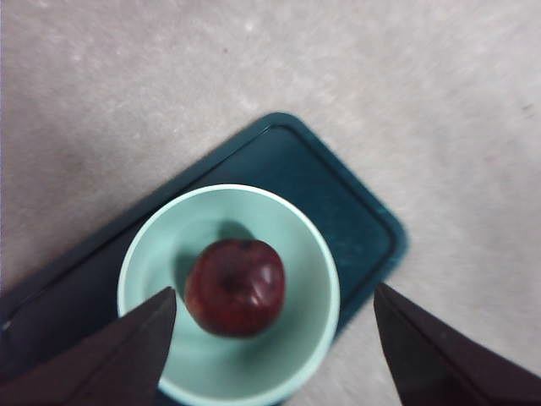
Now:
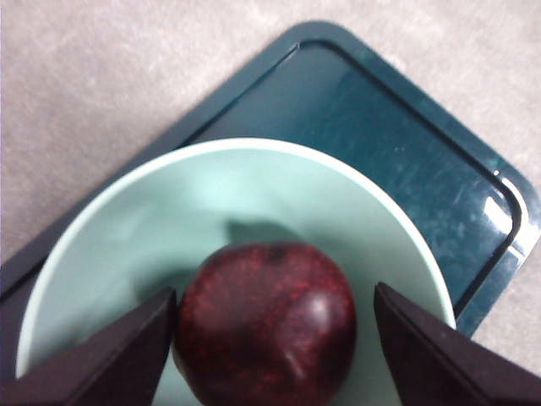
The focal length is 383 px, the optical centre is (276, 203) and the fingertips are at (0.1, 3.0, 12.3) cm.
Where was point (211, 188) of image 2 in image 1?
[215, 209]
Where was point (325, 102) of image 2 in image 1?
[283, 164]
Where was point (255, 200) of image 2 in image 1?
[238, 218]
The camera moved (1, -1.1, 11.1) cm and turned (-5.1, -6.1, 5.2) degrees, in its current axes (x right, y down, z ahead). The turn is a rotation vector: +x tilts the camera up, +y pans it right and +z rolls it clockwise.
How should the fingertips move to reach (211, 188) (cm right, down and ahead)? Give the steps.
Match in image 1: (215, 209)
Lens distortion: small
Without the rotation = (215, 209) rotated by (5.1, 6.1, -5.2) degrees = (255, 179)
Parallax in x = 255 - 211 = 44 px
Pixels from centre = 255 - 276 = -21 px
Depth = (focal length × move right - pixels from centre × move ahead) / parallax = (383 × 1 - (-21) × 11.1) / 44 = (383 - (-233.1)) / 44 = 616.1 / 44 = 14.0 cm
Right of the camera = (x - centre x) × depth / focal length = (211 - 276) × 14.0 / 383 = -2.4 cm
Down from the camera = (y - centre y) × depth / focal length = (188 - 203) × 14.0 / 383 = -0.5 cm
Offset = (right, down, depth) - fingertips = (-2.4, -0.5, 14.0) - (0.1, 3.0, 12.3) = (-2.5, -3.5, 1.7) cm
Between the fingers? no
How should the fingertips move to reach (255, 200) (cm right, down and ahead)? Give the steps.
Match in image 1: (238, 218)
Lens distortion: small
Without the rotation = (238, 218) rotated by (5.1, 6.1, -5.2) degrees = (279, 185)
Parallax in x = 279 - 255 = 24 px
Pixels from centre = 279 - 276 = 3 px
Depth = (focal length × move right - pixels from centre × move ahead) / parallax = (383 × 1 - 3 × 11.1) / 24 = (383 - 33.3) / 24 = 349.7 / 24 = 14.6 cm
Right of the camera = (x - centre x) × depth / focal length = (255 - 276) × 14.6 / 383 = -0.8 cm
Down from the camera = (y - centre y) × depth / focal length = (200 - 203) × 14.6 / 383 = -0.1 cm
Offset = (right, down, depth) - fingertips = (-0.8, -0.1, 14.6) - (0.1, 3.0, 12.3) = (-0.9, -3.1, 2.3) cm
Between the fingers? no
